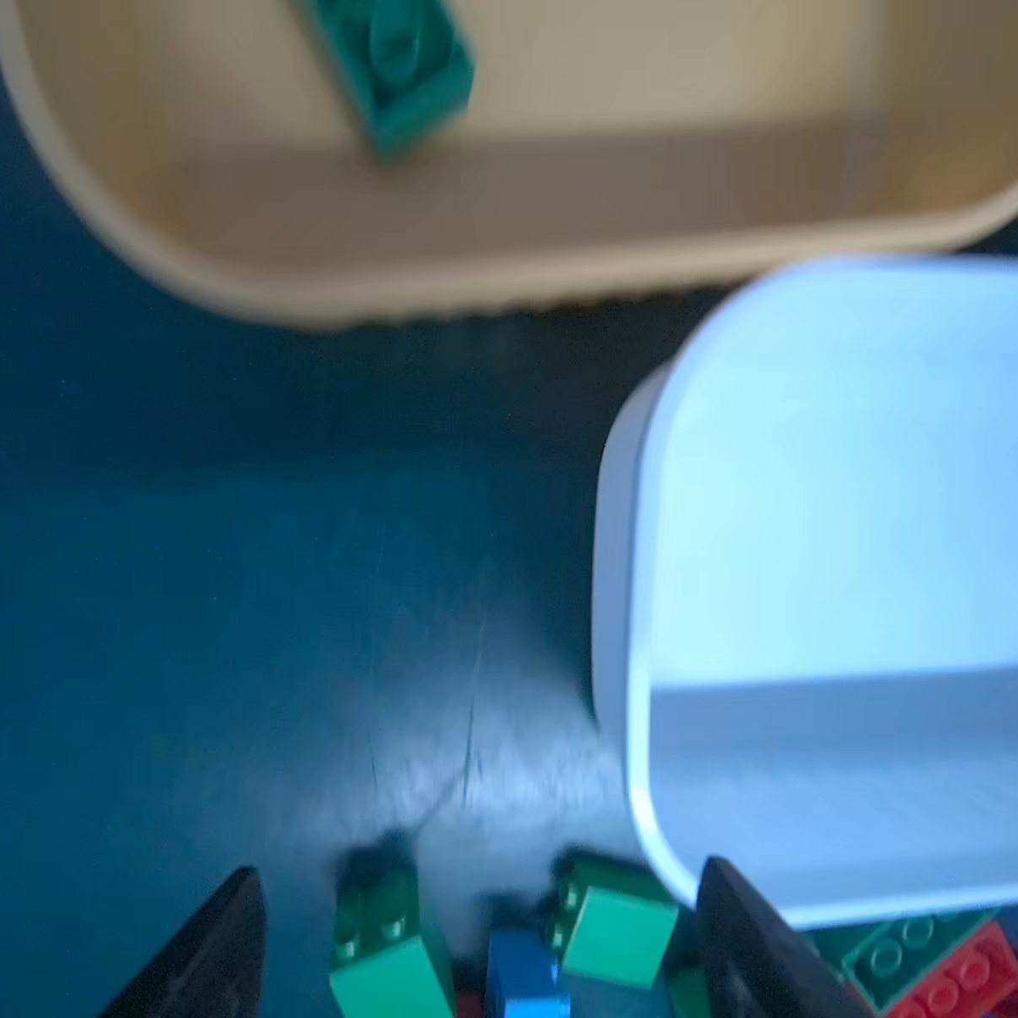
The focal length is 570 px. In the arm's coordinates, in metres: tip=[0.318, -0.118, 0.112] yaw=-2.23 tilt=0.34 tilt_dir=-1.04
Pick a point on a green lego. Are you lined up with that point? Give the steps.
Green lego: pixel (614, 920)
Going straight down, the gripper lands at: (429, 663)
Gap right in the image ≈ 0.066 m
Gap up in the image ≈ -0.090 m
Image right, in the arm's axes = (cos(yaw), sin(yaw)) = (cos(-2.23), sin(-2.23)) = (-0.612, -0.790)
Image up, in the arm's axes = (-sin(yaw), cos(yaw)) = (0.790, -0.612)
Move = gap right × image right + gap up × image up = 0.066 × (-0.612, -0.790) + (-0.090) × (0.790, -0.612) = (-0.111, 0.003) m
Target = tip + move = (0.318, -0.118) + (-0.111, 0.003) = (0.207, -0.115) m
Distance to move = √((-0.111)² + 0.003²) = 0.111 m
Lined up (within 0.02 m)? 0.111 ≥ 0.02, so no
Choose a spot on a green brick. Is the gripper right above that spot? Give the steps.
Green brick: pixel (886, 956)
Going straight down, the gripper lands at: (429, 663)
Gap right in the image ≈ 0.177 m
Gap up in the image ≈ -0.113 m
Image right, in the arm's axes = (cos(yaw), sin(yaw)) = (cos(-2.23), sin(-2.23)) = (-0.612, -0.790)
Image up, in the arm's axes = (-sin(yaw), cos(yaw)) = (0.790, -0.612)
Move = gap right × image right + gap up × image up = 0.177 × (-0.612, -0.790) + (-0.113) × (0.790, -0.612) = (-0.198, -0.071) m
Target = tip + move = (0.318, -0.118) + (-0.198, -0.071) = (0.120, -0.189) m
Distance to move = √((-0.198)² + (-0.071)²) = 0.210 m
Lined up (within 0.02 m)? 0.210 ≥ 0.02, so no
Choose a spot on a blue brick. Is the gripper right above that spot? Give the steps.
Blue brick: pixel (523, 970)
Going straight down, the gripper lands at: (429, 663)
Gap right in the image ≈ 0.032 m
Gap up in the image ≈ -0.104 m
Image right, in the arm's axes = (cos(yaw), sin(yaw)) = (cos(-2.23), sin(-2.23)) = (-0.612, -0.790)
Image up, in the arm's axes = (-sin(yaw), cos(yaw)) = (0.790, -0.612)
Move = gap right × image right + gap up × image up = 0.032 × (-0.612, -0.790) + (-0.104) × (0.790, -0.612) = (-0.102, 0.038) m
Target = tip + move = (0.318, -0.118) + (-0.102, 0.038) = (0.216, -0.080) m
Distance to move = √((-0.102)² + 0.038²) = 0.109 m
Lined up (within 0.02 m)? 0.109 ≥ 0.02, so no
